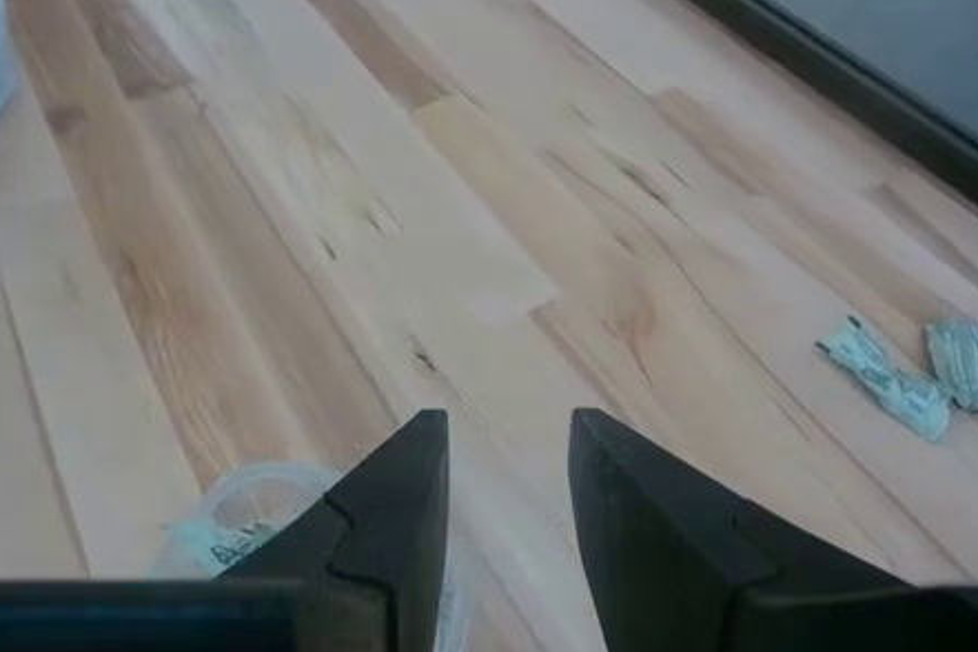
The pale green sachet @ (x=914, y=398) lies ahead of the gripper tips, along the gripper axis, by 174 millimetres.
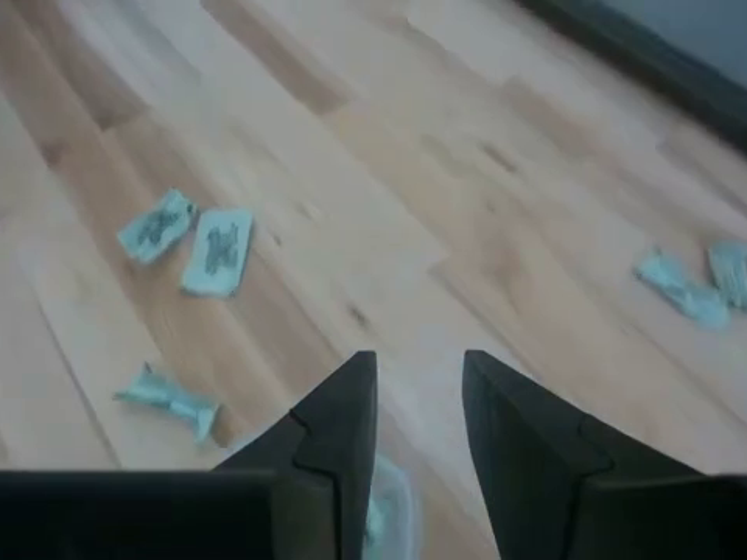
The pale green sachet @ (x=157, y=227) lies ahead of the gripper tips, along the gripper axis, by 221 millimetres.
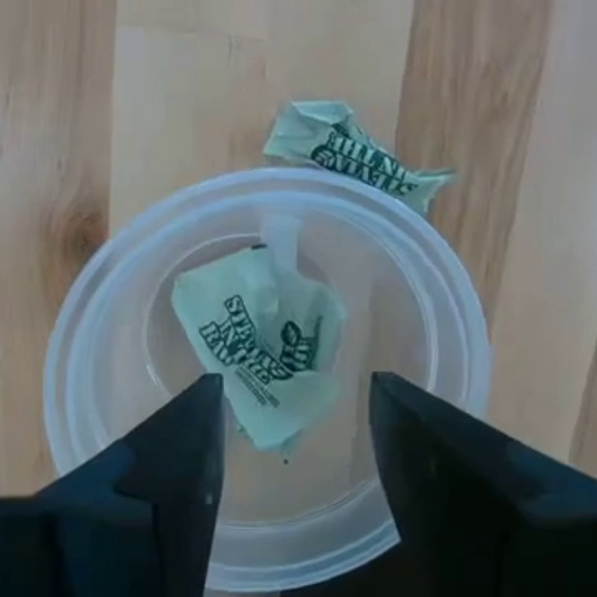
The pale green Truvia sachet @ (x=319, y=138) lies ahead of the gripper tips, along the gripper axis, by 75 millimetres.
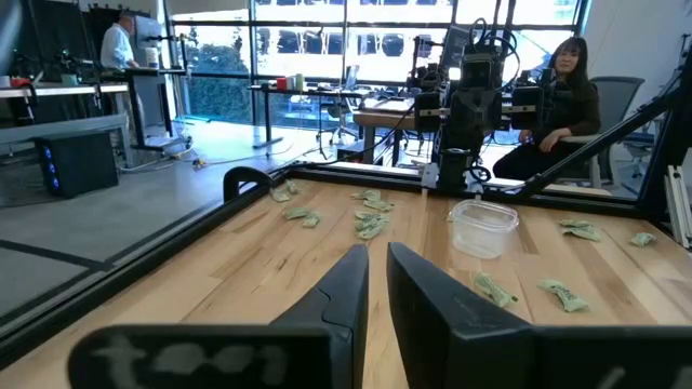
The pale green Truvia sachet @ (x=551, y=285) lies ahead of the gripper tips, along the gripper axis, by 271 millimetres.
